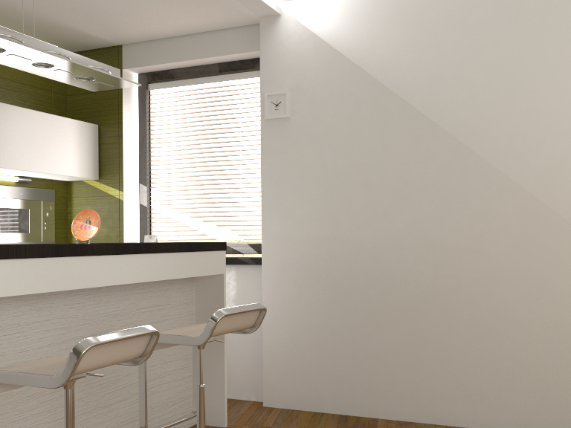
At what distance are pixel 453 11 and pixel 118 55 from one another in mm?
2600

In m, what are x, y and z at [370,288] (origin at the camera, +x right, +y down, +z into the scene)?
(0.54, 0.48, 4.19)

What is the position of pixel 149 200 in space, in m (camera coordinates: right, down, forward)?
(-1.08, -0.10, 5.26)

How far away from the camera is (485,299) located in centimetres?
390

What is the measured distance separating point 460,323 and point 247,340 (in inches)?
60.0

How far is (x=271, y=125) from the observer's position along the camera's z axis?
178 inches

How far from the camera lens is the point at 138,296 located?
3.58 meters

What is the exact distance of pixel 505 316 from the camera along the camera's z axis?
12.6 ft

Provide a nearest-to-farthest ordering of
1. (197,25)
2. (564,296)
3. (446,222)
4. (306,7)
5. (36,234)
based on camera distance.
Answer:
(564,296)
(446,222)
(306,7)
(197,25)
(36,234)

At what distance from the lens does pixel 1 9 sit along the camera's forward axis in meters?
4.38

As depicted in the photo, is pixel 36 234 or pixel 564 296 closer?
pixel 564 296

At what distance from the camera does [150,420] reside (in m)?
3.64

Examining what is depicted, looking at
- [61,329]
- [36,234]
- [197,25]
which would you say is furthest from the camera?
[36,234]

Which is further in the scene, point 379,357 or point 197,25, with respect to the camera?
point 197,25

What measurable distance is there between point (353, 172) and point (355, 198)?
0.17 metres

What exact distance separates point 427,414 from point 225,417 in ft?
4.08

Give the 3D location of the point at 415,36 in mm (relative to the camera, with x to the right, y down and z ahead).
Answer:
(806, -1100, 4129)

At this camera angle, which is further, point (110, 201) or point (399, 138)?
point (110, 201)

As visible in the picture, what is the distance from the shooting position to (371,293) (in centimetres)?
419

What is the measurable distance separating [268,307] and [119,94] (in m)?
2.08

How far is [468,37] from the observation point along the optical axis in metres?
4.00

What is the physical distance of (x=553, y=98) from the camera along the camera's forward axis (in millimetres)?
3785

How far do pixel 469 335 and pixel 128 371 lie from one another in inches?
78.5
